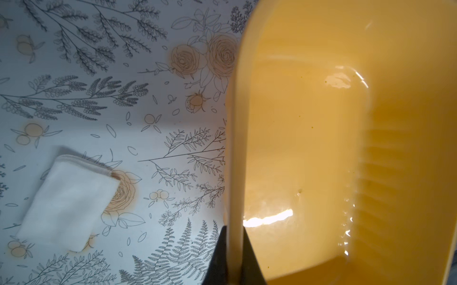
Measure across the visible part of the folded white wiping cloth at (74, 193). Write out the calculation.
Actual size ~ 8.7 cm
Edges: (50, 244), (91, 161)
Size in pixels = sqrt((91 - 50)**2 + (244 - 161)**2) = 93 px
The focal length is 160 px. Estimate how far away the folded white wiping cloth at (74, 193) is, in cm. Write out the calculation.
Depth = focal length * actual size / size in pixels = 160 * 8.7 / 93 = 15.0 cm
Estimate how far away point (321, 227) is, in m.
0.157
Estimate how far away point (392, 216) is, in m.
0.135
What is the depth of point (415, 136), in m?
0.121
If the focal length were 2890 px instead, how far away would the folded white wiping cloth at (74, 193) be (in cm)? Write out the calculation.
Depth = focal length * actual size / size in pixels = 2890 * 8.7 / 93 = 270.4 cm
